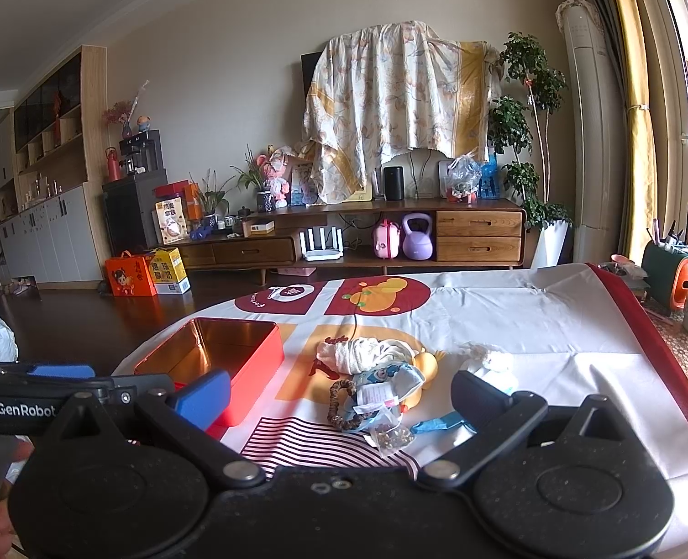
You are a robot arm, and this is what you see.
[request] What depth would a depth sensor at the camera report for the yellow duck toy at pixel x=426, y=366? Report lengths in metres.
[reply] Roughly 0.44 m from the viewpoint.
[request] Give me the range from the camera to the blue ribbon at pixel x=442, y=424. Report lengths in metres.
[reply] Its depth is about 0.36 m.
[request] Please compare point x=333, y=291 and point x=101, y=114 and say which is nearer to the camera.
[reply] point x=333, y=291
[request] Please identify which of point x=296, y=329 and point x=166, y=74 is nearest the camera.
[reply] Point x=296, y=329, I think.
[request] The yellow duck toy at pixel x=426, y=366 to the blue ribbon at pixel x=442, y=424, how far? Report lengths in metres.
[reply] 0.10 m or so.
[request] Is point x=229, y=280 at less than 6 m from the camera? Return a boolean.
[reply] true
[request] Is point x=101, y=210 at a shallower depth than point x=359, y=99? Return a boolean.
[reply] false
